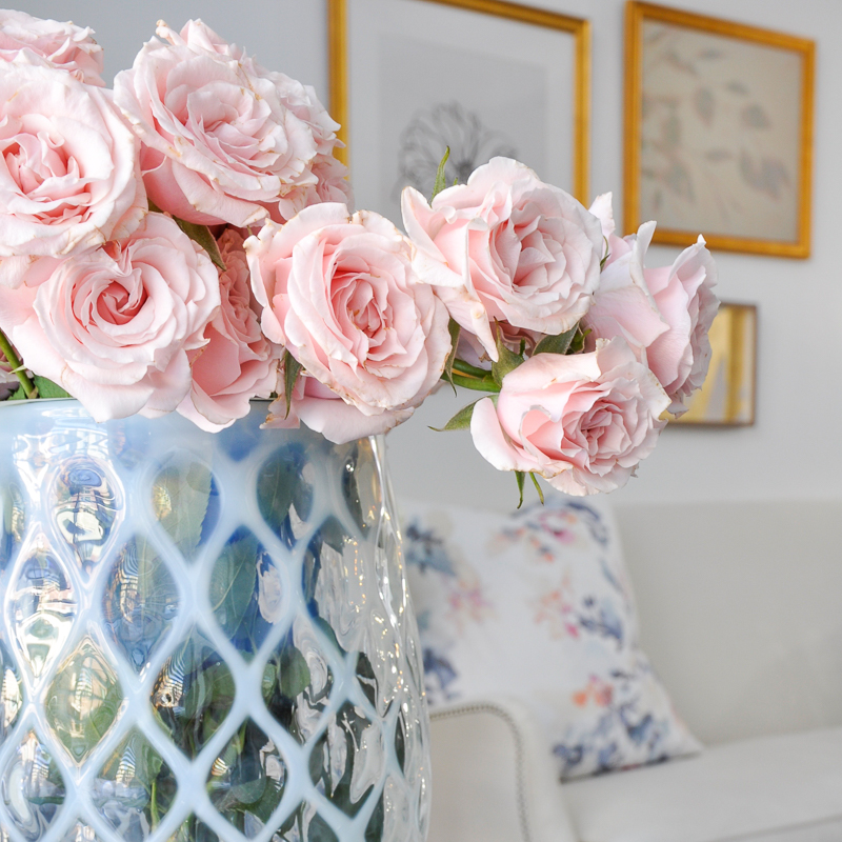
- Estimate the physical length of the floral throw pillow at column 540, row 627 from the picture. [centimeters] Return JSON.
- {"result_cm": 52.0}
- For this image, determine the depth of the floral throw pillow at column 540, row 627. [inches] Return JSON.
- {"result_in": 83.1}
